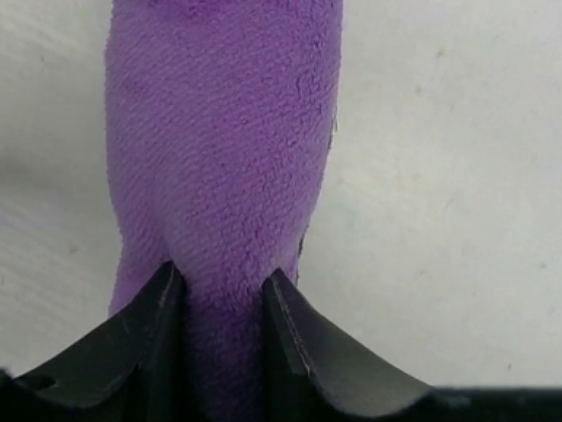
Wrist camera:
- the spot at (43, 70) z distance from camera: 22.7 centimetres
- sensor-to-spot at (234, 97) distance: 12.7 centimetres
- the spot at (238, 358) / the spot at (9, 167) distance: 15.3 centimetres
